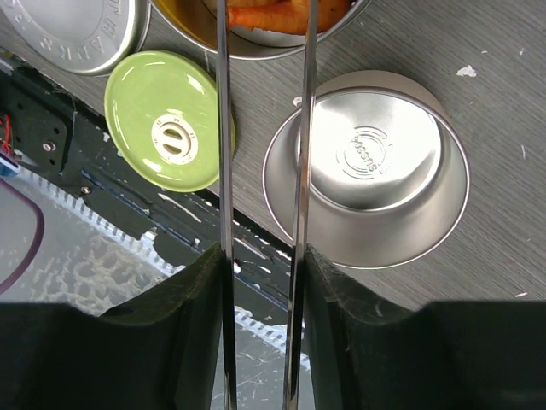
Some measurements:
[request] Quick one: the surface at (x=23, y=203) or the surface at (x=189, y=370), which is farther out from the camera?
[reply] The surface at (x=23, y=203)
[request] Quick one: the surface at (x=341, y=290) or the surface at (x=271, y=159), which is farther out from the camera?
[reply] The surface at (x=271, y=159)
[request] Quick one: the surface at (x=366, y=81) or the surface at (x=503, y=105), which is farther out from the camera?
[reply] The surface at (x=503, y=105)
[request] Checking: how far is the surface at (x=366, y=81) from the surface at (x=503, y=105) in inches? Roughly is fine.
[reply] 4 in
[request] How far into the scene is the surface at (x=153, y=313), counting from the camera in inches? Roughly is fine.
[reply] 3 in
[request] Checking: how far is the surface at (x=153, y=313) from the surface at (x=271, y=159) in inches? Roughly is fine.
[reply] 6 in
[request] Give the 3D distance separating the surface at (x=23, y=203) and the surface at (x=341, y=290). Use inches. Roughly is fine.
[reply] 17 in
